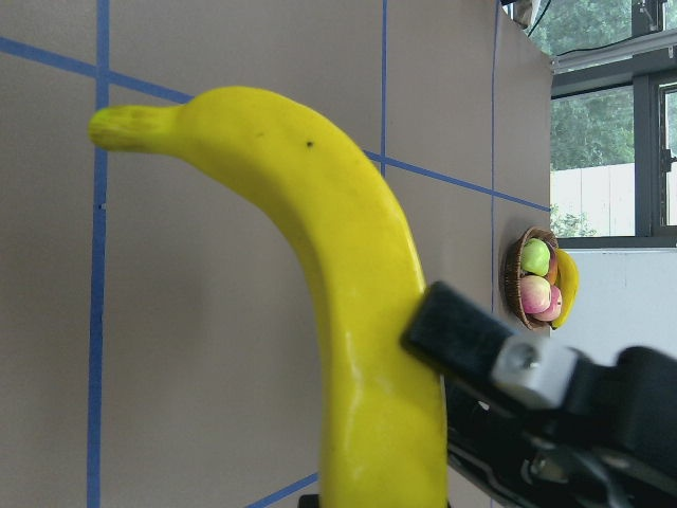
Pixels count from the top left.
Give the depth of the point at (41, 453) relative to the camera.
approximately 0.349 m

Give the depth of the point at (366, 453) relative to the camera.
approximately 0.144 m

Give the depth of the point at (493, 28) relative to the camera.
approximately 0.997 m

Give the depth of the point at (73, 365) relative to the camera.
approximately 0.366 m

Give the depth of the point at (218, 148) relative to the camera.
approximately 0.182 m

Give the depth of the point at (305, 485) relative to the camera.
approximately 0.564 m

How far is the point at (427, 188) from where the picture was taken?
approximately 0.784 m

